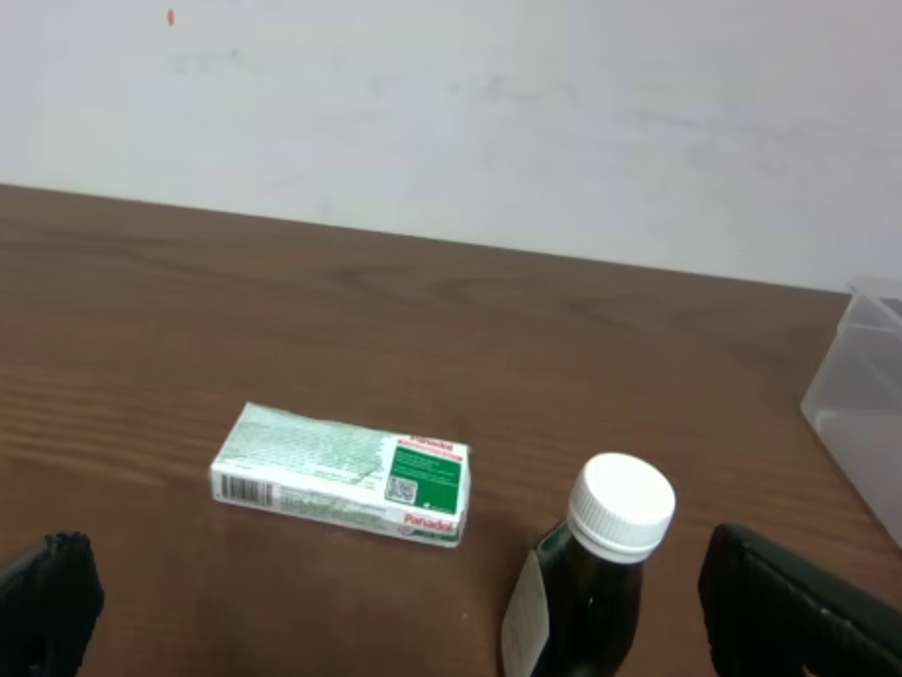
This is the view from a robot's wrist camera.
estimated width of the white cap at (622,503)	1.1 in.
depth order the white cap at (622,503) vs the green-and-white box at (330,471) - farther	The green-and-white box.
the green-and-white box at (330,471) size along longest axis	4.8 in.
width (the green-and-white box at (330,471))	1.9 in.
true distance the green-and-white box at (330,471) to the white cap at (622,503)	5.9 in.
